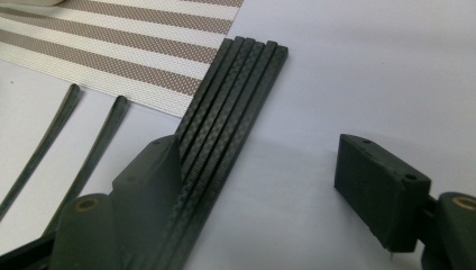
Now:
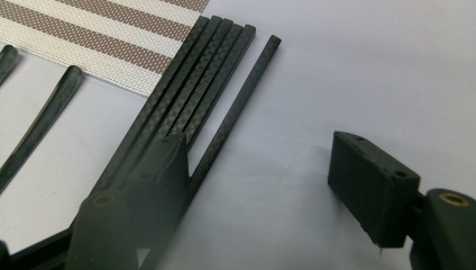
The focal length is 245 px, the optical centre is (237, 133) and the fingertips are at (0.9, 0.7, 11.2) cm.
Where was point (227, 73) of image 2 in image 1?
[252, 89]
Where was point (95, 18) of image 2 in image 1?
[137, 52]
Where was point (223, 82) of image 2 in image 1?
[249, 98]
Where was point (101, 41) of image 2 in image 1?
[142, 71]
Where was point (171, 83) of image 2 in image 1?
[201, 104]
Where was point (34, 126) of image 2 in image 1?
[93, 150]
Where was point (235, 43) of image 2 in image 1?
[258, 60]
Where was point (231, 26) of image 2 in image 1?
[254, 44]
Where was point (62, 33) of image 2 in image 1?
[111, 68]
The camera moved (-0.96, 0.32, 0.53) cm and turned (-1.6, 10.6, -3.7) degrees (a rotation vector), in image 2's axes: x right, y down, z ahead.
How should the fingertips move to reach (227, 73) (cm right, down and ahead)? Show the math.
Match in image 1: (252, 89)
Lens distortion: small
With the camera's turn undone = (252, 89) rotated by (1.6, -10.6, 3.7) degrees = (210, 81)
Shift in x = 210 - 227 = -17 px
Pixels from centre = 210 - 237 = -27 px
Depth = (focal length * move right - pixels from centre * move ahead) / shift = (245 * (-0.96) - (-27) * 0.53) / (-17) = (-235.2 - (-14.31)) / (-17) = -220.89 / (-17) = 13.0 cm
Right of the camera = (x - centre x) * depth / focal length = (227 - 237) * 13.0 / 245 = -0.5 cm
Down from the camera = (y - centre y) * depth / focal length = (73 - 133) * 13.0 / 245 = -3.2 cm
From the fingertips = (right, down, depth) - fingertips = (-0.5, -3.2, 13.0) - (0.9, 0.7, 11.2) = (-1.4, -3.9, 1.8) cm
Would closing now pinch that exact spot? no
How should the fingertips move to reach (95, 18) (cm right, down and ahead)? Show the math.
Match in image 1: (137, 52)
Lens distortion: small
With the camera's turn undone = (137, 52) rotated by (1.6, -10.6, 3.7) degrees = (84, 27)
Shift in x = 84 - 95 = -11 px
Pixels from centre = 84 - 237 = -153 px
Depth = (focal length * move right - pixels from centre * move ahead) / shift = (245 * (-0.96) - (-153) * 0.53) / (-11) = (-235.2 - (-81.09)) / (-11) = -154.11 / (-11) = 14.0 cm
Right of the camera: about -8.2 cm
Down from the camera: about -6.7 cm
From the fingertips = (right, down, depth) - fingertips = (-8.2, -6.7, 14.0) - (0.9, 0.7, 11.2) = (-9.1, -7.4, 2.8) cm
Would closing now pinch that exact spot? no
